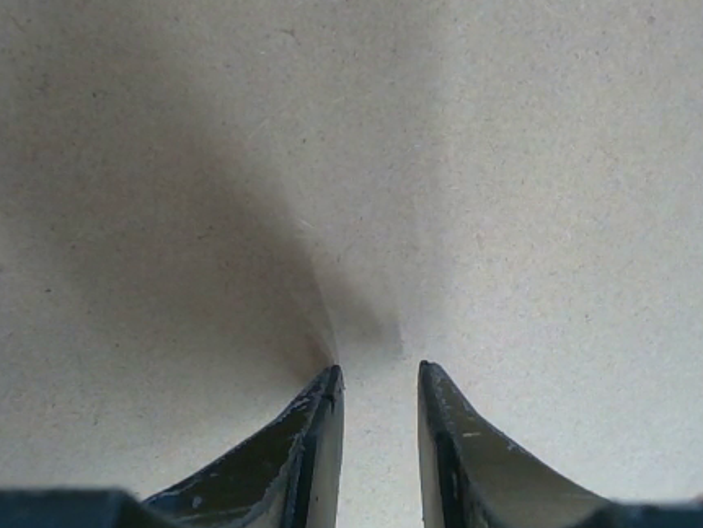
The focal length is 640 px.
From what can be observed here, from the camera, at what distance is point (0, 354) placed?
0.389 feet

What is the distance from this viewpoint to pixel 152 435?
0.14m

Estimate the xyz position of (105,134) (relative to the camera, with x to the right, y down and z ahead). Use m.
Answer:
(-0.041, -0.021, 0.109)

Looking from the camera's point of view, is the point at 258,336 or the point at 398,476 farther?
the point at 398,476

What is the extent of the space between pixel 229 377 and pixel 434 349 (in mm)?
52

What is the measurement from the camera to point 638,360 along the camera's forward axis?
198 millimetres

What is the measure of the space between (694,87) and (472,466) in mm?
121

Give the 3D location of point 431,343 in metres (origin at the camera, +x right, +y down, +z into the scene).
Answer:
(0.020, 0.020, 0.159)

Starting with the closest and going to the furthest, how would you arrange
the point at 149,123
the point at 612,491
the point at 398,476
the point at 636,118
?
the point at 149,123
the point at 636,118
the point at 398,476
the point at 612,491

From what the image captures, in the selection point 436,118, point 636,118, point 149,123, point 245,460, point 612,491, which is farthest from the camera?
point 612,491

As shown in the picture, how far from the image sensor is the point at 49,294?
117 mm

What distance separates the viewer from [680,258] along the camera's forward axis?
0.600ft

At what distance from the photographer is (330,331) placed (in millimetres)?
145

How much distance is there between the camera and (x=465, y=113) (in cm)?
13.3

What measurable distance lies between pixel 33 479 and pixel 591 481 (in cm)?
17.9

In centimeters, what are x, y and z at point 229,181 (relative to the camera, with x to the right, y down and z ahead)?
(-2.2, -1.5, 12.0)

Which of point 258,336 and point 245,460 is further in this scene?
point 258,336

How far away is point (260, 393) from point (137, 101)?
0.225ft

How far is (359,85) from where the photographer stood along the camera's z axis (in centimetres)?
12.2

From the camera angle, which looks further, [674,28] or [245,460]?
[674,28]

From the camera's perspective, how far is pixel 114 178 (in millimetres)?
113

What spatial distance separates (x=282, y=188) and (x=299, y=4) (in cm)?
3.3

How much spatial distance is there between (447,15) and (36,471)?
0.404 ft
